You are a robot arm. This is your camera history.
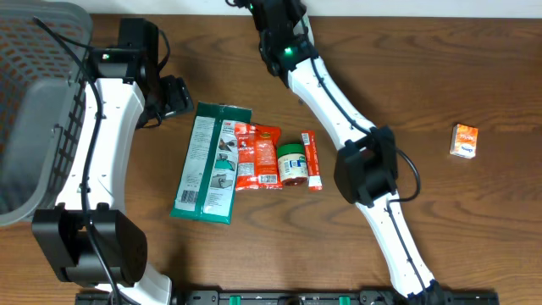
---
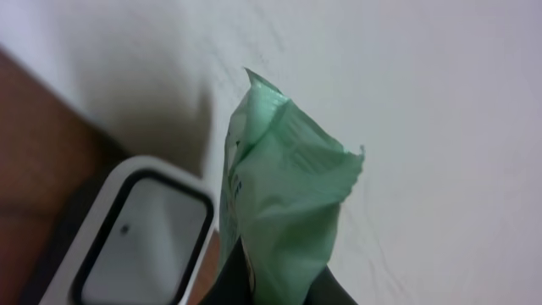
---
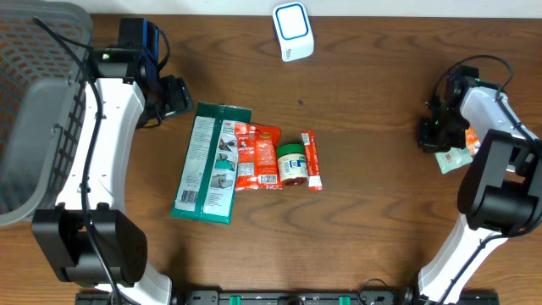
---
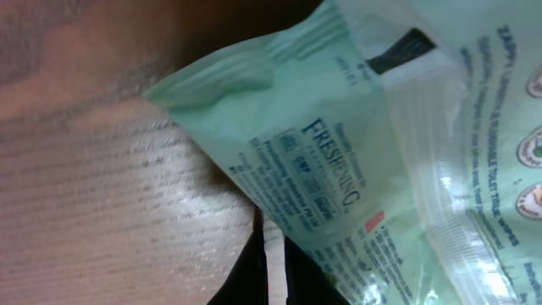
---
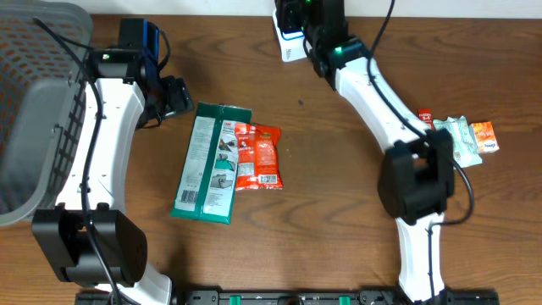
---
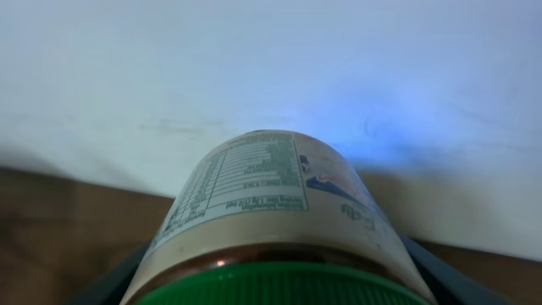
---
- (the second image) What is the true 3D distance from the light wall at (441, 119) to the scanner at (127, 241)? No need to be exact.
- 209 mm
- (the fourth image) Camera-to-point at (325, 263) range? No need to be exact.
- 80 mm
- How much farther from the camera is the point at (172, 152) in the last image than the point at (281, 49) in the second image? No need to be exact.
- 167 mm
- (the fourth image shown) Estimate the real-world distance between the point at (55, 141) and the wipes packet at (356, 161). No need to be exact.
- 83 mm
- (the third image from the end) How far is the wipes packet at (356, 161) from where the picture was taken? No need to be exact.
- 72 mm
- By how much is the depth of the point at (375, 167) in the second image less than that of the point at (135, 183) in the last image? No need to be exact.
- 215 mm
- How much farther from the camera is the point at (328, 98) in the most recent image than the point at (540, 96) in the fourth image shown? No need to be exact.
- 150 mm
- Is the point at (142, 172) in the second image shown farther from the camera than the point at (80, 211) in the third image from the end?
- yes
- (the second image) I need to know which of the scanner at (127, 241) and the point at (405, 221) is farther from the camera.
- the point at (405, 221)
